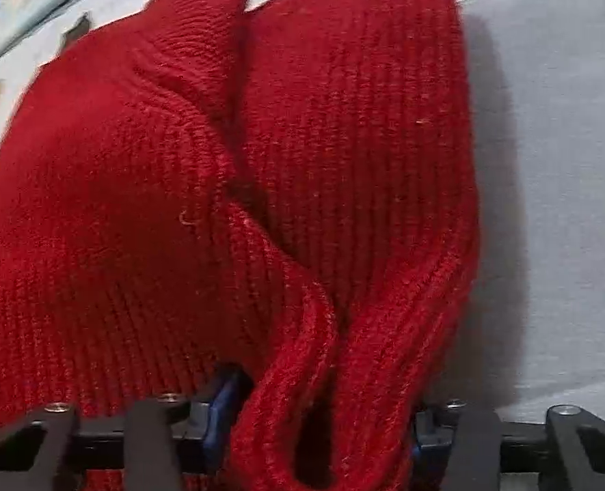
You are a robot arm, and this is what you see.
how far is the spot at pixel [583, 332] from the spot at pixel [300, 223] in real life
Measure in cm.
10.5 centimetres
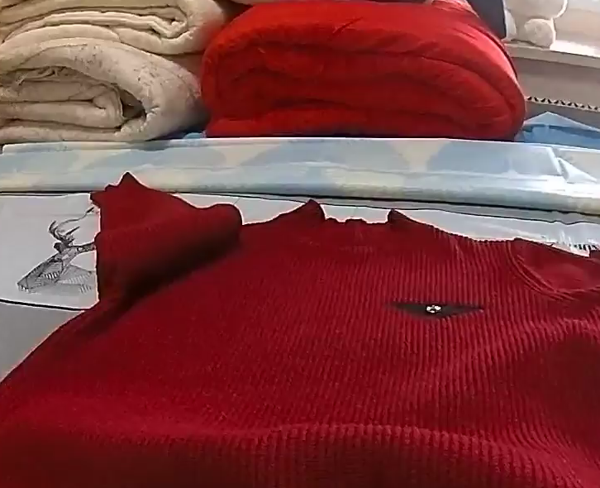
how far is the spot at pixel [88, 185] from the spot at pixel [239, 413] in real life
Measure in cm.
65.3 centimetres
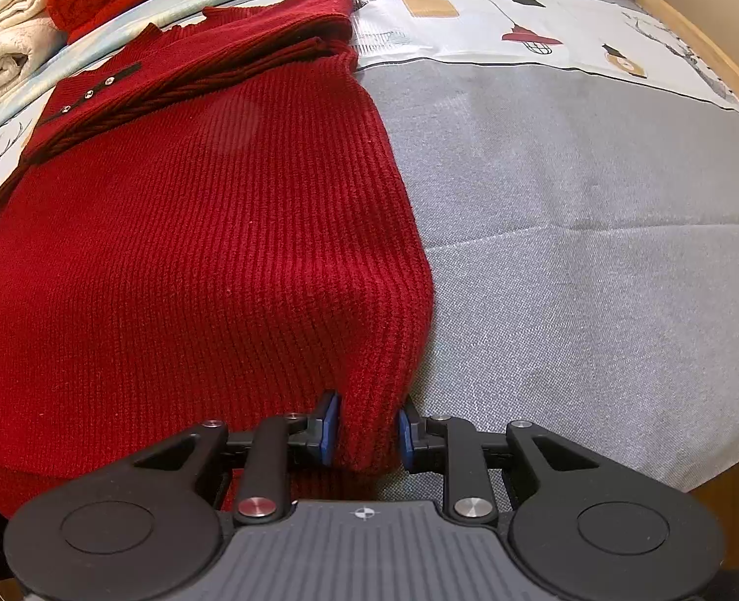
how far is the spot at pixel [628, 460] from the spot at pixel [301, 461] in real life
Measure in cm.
16.8 centimetres
